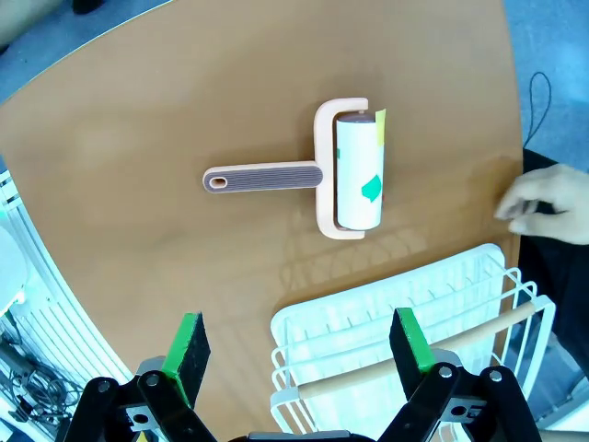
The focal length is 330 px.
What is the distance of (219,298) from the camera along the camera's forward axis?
0.379 meters

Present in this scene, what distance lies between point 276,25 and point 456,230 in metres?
0.300

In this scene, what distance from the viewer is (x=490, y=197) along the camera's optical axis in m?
0.354

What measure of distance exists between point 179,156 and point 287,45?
0.147 metres

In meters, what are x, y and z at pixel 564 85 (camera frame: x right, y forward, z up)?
(1.244, 1.066, 0.647)

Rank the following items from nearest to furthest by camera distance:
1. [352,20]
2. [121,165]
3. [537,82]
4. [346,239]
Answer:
[352,20], [121,165], [346,239], [537,82]

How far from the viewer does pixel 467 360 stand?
1.534 ft

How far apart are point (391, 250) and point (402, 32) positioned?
0.236 m

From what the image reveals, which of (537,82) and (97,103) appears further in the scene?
(537,82)

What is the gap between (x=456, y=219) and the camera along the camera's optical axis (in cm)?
36.2

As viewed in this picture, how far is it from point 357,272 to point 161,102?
0.278 m

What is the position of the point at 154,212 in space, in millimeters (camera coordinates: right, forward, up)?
(-146, 329, 14)

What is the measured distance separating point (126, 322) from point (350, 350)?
0.298 metres

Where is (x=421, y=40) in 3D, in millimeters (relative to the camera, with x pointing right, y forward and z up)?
(125, 276, 181)

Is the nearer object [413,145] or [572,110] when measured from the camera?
[413,145]

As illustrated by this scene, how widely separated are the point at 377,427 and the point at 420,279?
13.41 inches

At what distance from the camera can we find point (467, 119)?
1.024 ft

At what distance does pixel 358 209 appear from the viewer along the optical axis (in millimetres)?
306

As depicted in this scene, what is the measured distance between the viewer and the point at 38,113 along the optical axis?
10.58 inches

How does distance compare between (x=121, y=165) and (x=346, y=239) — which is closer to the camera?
(x=121, y=165)

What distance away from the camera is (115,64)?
26.3cm

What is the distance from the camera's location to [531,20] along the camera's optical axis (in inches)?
36.90

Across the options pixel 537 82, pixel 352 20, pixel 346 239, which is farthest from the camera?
pixel 537 82
